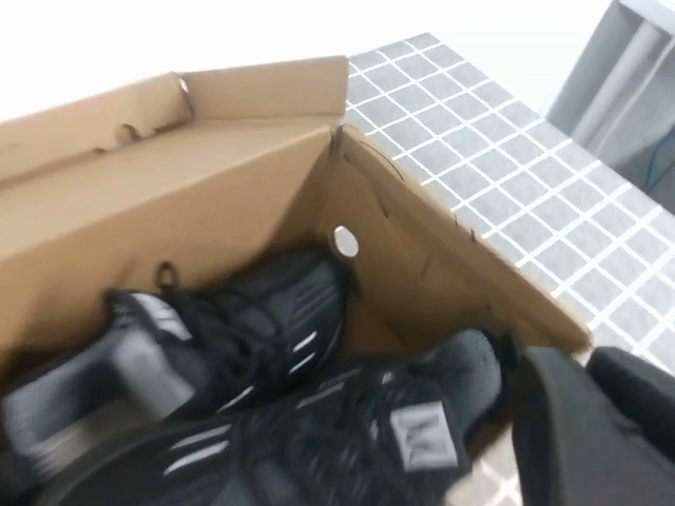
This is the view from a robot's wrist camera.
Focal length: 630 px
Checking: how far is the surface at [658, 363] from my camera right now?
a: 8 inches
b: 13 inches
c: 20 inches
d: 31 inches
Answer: c
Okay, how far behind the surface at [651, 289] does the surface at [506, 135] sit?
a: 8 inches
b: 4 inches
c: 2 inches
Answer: b
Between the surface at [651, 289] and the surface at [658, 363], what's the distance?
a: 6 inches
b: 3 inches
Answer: b
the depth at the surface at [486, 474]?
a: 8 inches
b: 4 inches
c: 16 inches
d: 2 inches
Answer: c
